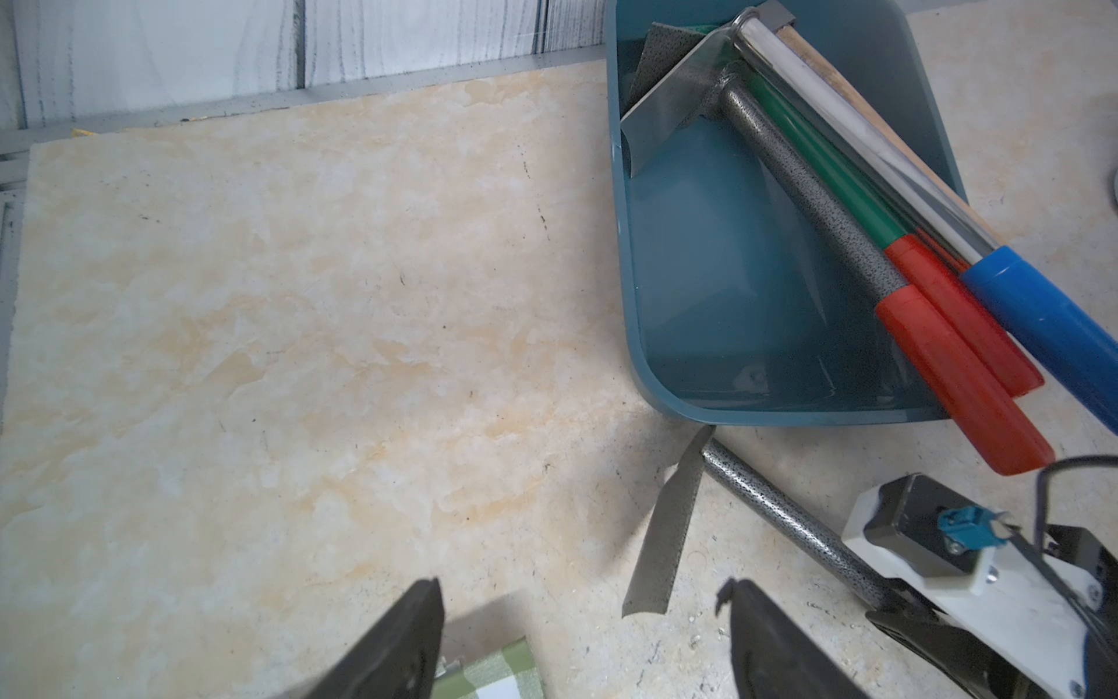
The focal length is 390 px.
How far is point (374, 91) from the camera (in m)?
0.35
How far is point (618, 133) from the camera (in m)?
0.26
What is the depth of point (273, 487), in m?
0.27
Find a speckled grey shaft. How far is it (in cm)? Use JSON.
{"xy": [856, 251], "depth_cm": 25.0}
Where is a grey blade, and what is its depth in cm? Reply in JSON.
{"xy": [661, 110], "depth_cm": 29.7}
